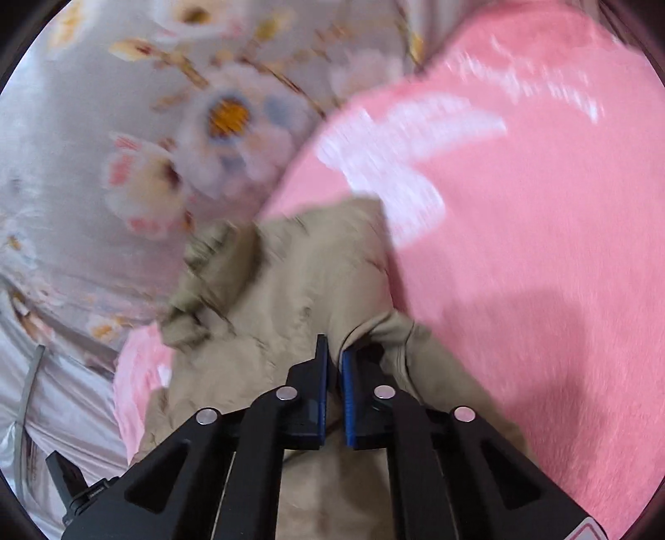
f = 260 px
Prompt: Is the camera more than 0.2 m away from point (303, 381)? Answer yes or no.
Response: No

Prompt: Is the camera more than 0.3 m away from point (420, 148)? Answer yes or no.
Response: No

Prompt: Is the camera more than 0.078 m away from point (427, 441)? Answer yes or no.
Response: No

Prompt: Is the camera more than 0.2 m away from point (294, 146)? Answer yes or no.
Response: Yes

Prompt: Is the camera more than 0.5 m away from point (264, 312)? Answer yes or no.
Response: No

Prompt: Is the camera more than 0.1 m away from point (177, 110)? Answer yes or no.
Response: Yes

